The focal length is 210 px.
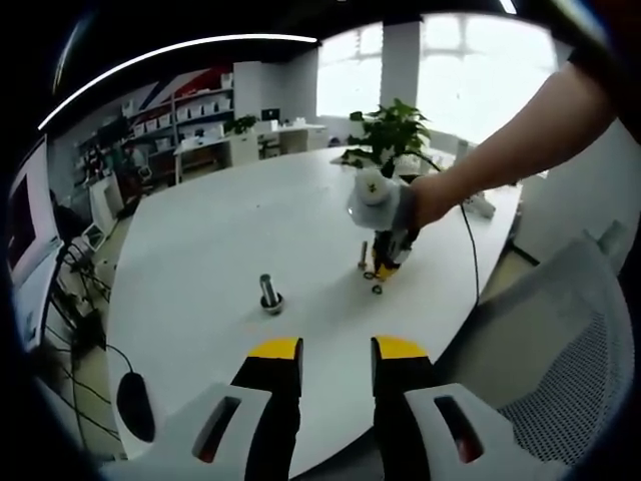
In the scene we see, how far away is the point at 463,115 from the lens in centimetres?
189.2

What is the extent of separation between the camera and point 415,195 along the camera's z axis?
0.863 feet

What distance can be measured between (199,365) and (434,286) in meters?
0.42

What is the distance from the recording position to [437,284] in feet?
1.21

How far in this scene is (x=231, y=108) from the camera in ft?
12.83

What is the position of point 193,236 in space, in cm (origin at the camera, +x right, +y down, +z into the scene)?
(-36.6, -2.0, 47.5)

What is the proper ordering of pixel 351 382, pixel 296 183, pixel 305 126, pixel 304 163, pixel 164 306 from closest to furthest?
pixel 351 382 → pixel 164 306 → pixel 296 183 → pixel 304 163 → pixel 305 126

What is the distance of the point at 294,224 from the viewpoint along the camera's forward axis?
0.53m

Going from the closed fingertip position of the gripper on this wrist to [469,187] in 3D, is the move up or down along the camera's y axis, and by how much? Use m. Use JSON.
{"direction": "up", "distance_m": 0.122}

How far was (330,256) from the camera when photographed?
1.417 feet

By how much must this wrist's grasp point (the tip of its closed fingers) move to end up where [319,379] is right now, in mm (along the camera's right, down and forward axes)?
(-13, 120, 106)

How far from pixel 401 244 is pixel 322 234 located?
23.3 centimetres

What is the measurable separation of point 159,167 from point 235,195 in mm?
5001

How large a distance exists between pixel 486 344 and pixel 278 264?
44.63 inches

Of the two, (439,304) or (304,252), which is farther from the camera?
(304,252)

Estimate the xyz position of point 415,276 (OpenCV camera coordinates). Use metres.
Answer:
(0.161, 0.061, 0.389)

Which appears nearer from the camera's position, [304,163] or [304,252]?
[304,252]

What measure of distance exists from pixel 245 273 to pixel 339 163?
0.81 metres

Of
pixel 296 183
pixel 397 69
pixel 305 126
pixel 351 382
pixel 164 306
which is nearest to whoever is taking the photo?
pixel 351 382

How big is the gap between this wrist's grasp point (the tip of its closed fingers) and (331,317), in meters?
0.20

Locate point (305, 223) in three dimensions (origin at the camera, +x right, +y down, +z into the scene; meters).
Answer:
(-0.067, -0.052, 0.530)

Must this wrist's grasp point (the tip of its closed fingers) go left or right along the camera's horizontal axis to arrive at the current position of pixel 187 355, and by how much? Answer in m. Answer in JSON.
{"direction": "left", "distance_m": 0.213}

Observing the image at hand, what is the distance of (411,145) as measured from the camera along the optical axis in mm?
874

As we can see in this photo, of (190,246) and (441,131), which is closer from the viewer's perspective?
(190,246)

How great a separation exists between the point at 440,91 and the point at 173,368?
321.3cm

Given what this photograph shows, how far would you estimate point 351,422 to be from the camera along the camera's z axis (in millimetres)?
183

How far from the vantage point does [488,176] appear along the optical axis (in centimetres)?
20.4
